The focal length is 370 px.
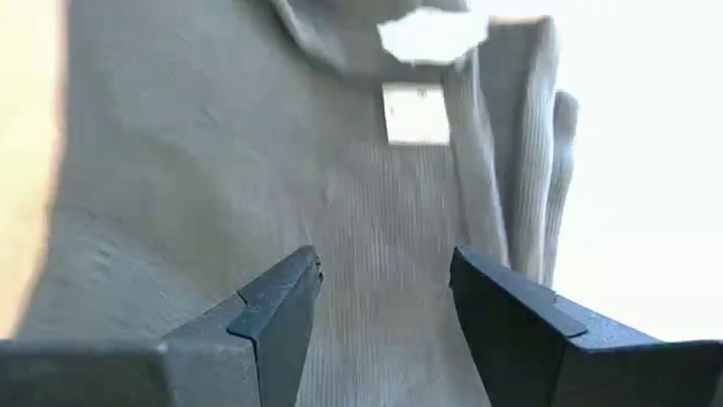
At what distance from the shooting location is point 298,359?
0.08 meters

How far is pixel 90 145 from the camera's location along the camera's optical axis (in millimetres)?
165

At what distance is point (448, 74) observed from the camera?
0.20 m

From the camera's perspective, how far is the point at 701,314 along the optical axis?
7.38 inches

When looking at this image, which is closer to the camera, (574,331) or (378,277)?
(574,331)

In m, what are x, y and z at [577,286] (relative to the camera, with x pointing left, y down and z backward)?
(-0.108, 0.042, -0.185)

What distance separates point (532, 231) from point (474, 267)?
107mm

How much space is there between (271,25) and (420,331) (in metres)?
0.17

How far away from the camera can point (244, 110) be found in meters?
0.18

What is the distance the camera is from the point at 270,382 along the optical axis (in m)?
0.07

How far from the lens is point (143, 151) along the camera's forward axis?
167 millimetres

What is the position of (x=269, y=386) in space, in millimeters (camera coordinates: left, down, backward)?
(16, 32, -65)

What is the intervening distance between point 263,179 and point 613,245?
0.600 ft

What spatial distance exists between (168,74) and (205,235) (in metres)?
0.08

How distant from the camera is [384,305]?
0.556 ft

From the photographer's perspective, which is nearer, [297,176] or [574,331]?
[574,331]

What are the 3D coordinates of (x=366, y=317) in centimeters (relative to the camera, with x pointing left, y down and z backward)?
(-0.2, 5.1, -16.6)

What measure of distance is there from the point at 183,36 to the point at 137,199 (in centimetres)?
8.5

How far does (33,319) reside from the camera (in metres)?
0.14

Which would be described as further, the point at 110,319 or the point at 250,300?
the point at 110,319

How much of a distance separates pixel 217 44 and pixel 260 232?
3.94 inches
